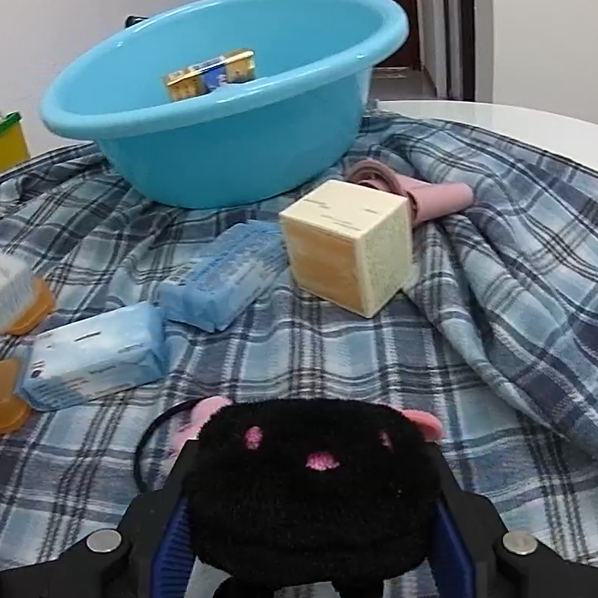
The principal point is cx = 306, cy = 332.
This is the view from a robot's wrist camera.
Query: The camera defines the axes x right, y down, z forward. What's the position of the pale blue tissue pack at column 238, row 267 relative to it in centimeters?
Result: (-3.6, -3.5, 24.7)
